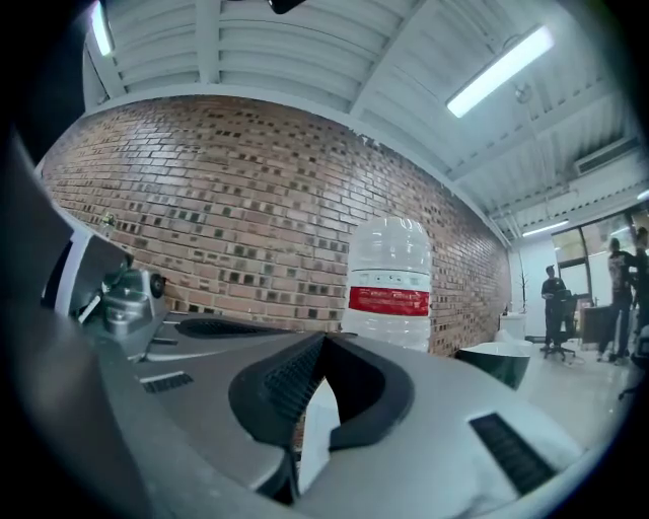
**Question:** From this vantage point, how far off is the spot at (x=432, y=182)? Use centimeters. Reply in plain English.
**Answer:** Looking through the camera, the spot at (x=432, y=182) is about 139.5 cm away.

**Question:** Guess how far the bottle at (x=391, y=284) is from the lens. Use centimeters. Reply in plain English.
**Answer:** The bottle at (x=391, y=284) appears at a camera distance of 31.2 cm.

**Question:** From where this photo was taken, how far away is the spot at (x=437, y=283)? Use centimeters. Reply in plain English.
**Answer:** As far as I can tell, the spot at (x=437, y=283) is 108.5 cm from the camera.

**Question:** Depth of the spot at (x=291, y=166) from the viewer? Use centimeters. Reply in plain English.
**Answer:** The depth of the spot at (x=291, y=166) is 82.9 cm.

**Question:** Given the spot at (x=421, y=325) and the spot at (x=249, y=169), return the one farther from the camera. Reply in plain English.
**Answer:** Of the spot at (x=421, y=325) and the spot at (x=249, y=169), the one sitting further away is the spot at (x=249, y=169).

